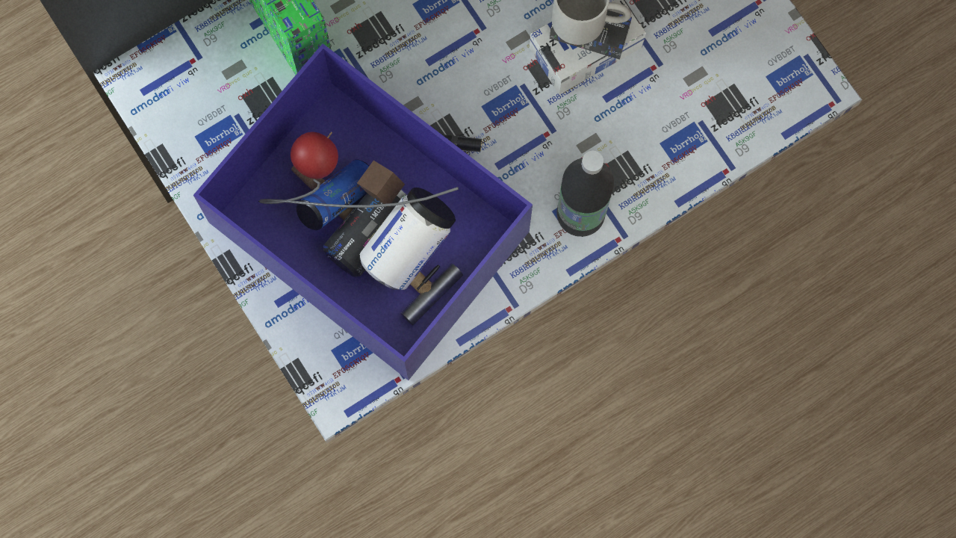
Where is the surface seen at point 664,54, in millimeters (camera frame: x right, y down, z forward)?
(297, -341, 3019)

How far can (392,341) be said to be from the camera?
291.5cm

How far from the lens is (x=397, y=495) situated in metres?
3.683

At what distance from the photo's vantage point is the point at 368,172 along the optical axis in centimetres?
286.4

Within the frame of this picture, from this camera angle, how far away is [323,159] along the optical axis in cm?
283.7

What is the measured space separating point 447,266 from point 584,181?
31.7cm

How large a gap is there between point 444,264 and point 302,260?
0.219 m

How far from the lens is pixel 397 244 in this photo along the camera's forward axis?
2.799 m

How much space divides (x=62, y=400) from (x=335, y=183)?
43.14 inches

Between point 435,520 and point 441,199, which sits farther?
point 435,520

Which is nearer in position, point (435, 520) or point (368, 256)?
point (368, 256)

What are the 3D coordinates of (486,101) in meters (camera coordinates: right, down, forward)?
(0.014, -0.264, 3.001)

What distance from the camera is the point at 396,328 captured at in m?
2.920

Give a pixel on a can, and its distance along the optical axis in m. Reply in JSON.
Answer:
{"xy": [333, 193], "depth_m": 2.876}

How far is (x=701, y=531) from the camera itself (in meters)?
3.669

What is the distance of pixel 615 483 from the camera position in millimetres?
3689

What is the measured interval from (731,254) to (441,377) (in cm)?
62.9

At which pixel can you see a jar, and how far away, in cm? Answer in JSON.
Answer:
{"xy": [407, 240], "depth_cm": 279.4}
